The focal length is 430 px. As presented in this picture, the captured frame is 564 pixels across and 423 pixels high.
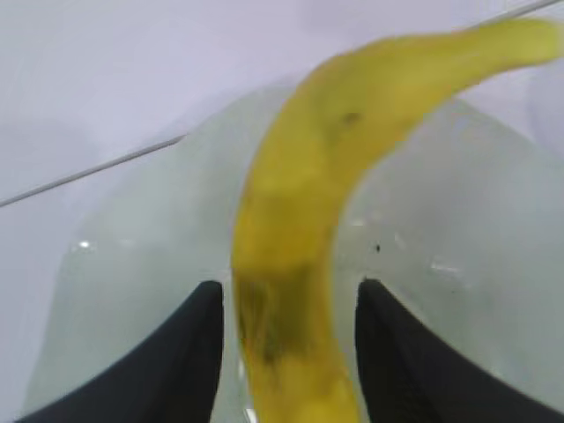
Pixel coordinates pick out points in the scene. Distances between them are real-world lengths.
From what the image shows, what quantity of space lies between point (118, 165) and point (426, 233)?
0.498 ft

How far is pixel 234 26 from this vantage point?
242mm

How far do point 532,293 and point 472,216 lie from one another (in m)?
0.040

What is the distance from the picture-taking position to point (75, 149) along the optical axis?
0.224 metres

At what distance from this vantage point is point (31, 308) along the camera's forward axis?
0.650 ft

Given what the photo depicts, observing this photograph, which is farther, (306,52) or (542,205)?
(306,52)

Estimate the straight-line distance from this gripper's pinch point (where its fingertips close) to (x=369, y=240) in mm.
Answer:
90

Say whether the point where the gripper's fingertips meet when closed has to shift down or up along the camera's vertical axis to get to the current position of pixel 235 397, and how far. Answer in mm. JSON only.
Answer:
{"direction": "down", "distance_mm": 53}

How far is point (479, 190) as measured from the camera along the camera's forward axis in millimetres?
197

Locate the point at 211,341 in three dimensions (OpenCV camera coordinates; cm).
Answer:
(-1.7, 3.4, 10.1)

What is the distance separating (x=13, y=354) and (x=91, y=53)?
158 mm

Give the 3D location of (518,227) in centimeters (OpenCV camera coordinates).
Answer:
(10.3, 1.3, 19.1)

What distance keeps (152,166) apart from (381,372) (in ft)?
0.486

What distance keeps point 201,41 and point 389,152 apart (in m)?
0.120

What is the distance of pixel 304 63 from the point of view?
0.231m

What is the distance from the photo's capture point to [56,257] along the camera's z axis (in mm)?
204

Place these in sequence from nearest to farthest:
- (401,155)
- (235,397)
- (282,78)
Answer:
1. (235,397)
2. (401,155)
3. (282,78)

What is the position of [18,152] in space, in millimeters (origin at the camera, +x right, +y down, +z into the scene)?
(-136, -23, 224)

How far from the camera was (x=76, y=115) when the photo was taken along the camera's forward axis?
0.231 meters

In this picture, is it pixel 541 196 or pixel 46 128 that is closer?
pixel 541 196

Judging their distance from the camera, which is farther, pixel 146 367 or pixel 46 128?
pixel 46 128

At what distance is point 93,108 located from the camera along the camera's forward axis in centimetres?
23.2

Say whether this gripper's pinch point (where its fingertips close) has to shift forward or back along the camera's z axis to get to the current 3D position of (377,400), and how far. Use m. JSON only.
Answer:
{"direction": "back", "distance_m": 0.021}

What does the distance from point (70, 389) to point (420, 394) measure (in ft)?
0.556

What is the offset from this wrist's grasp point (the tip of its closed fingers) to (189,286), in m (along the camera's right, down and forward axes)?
(-0.044, 0.008, 0.074)

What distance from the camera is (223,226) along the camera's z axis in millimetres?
200

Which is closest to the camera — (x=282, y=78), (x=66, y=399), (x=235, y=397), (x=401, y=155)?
(x=66, y=399)
